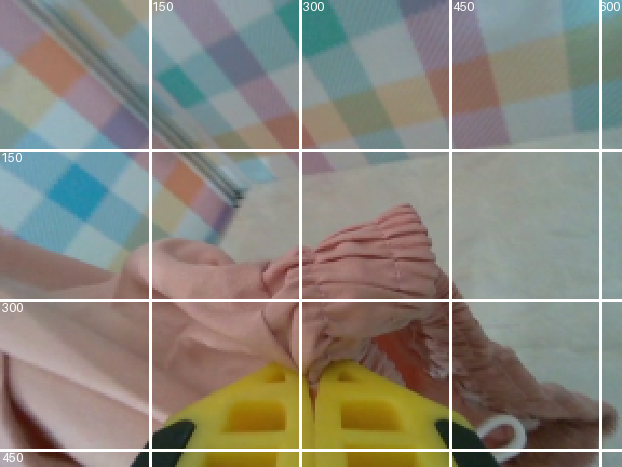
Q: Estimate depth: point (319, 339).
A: 84 mm
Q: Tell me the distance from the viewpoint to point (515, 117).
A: 579 mm
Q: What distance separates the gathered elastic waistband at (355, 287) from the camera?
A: 86 mm
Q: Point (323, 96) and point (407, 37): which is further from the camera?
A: point (323, 96)
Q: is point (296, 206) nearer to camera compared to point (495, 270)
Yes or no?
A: no
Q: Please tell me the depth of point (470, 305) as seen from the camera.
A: 500 mm
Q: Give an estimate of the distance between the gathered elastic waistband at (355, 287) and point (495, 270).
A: 489 mm
